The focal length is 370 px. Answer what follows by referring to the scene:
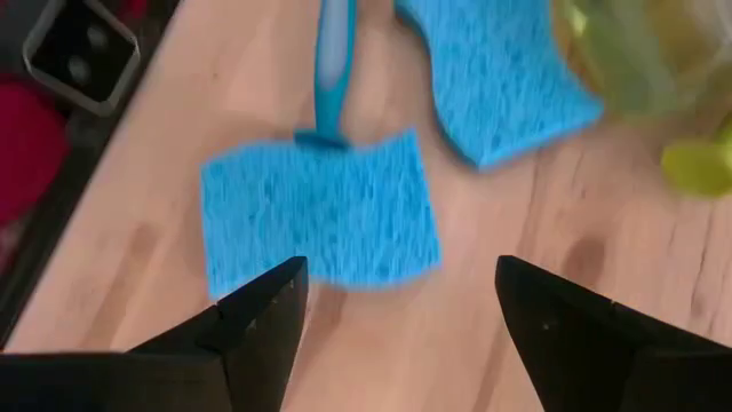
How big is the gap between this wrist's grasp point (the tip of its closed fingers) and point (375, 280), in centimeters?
4.2

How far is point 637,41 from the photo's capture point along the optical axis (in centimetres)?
14.7

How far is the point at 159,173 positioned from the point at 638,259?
9.26 inches

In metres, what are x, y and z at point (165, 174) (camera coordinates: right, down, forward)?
(-0.107, -0.016, 0.190)

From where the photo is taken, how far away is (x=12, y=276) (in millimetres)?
187

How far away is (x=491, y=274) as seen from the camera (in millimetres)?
167

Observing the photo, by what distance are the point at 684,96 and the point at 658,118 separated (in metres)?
0.019

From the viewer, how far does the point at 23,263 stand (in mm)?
188

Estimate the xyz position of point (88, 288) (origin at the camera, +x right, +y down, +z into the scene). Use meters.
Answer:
(-0.141, 0.041, 0.182)

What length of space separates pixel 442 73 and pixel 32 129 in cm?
20.2

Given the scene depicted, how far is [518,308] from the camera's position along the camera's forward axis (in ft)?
0.304

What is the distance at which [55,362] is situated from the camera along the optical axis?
0.114 ft

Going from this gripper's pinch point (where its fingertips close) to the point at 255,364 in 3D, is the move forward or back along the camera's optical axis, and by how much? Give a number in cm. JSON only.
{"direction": "back", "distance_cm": 4.0}

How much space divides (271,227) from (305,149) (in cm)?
3.7

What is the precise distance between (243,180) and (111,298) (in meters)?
0.093

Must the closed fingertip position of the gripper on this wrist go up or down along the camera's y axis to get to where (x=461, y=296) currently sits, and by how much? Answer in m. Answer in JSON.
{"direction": "down", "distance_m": 0.022}

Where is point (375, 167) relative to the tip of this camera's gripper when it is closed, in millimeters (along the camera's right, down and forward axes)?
(-9, -35, 49)

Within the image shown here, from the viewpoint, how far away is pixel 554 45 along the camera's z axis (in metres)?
0.168

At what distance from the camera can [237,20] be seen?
20.0 centimetres

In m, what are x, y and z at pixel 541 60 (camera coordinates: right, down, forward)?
(0.076, -0.066, 0.167)

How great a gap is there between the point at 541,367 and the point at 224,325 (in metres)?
0.069

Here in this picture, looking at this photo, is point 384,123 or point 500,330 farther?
point 384,123

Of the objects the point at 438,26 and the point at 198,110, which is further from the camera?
the point at 198,110

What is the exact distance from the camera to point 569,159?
17.5cm
